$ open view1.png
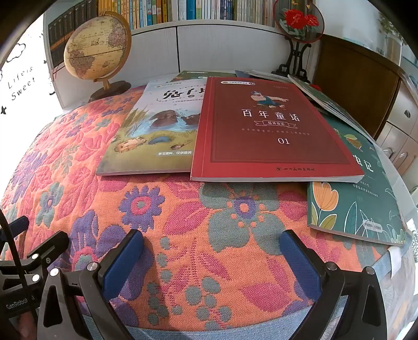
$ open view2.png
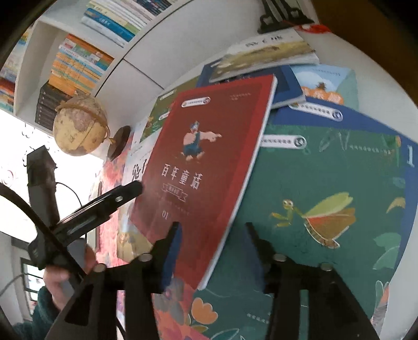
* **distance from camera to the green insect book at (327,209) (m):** 0.093
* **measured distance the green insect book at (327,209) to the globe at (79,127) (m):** 0.492
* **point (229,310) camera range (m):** 0.112
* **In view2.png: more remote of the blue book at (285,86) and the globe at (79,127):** globe
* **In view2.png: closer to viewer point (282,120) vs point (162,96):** point (282,120)
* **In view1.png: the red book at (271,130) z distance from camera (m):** 0.149
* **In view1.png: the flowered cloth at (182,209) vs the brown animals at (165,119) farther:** brown animals
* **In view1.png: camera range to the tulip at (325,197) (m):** 0.109
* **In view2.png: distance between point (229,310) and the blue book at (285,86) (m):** 0.223
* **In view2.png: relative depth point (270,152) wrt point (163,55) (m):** -0.184
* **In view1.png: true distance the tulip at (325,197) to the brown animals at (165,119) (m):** 0.185
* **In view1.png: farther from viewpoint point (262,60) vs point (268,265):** point (262,60)
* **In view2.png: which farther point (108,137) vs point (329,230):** point (108,137)
